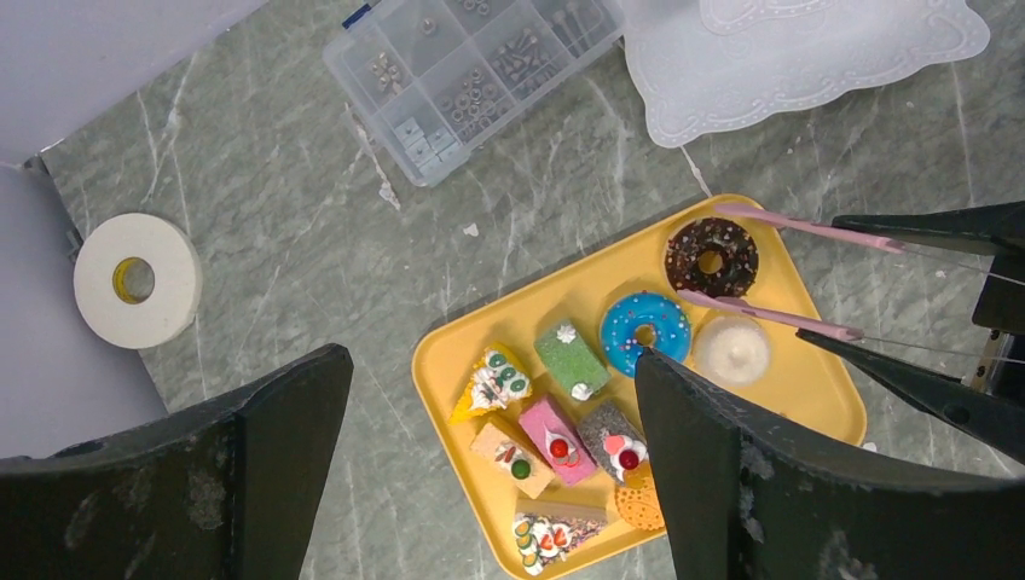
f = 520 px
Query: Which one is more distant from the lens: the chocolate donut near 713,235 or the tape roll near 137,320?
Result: The tape roll.
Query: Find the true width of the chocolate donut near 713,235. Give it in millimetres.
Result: 65 mm.
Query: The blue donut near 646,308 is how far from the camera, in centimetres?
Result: 39.1 cm.
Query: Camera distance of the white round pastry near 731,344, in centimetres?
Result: 38.4 cm.
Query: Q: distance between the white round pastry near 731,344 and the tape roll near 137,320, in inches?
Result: 19.9 in.
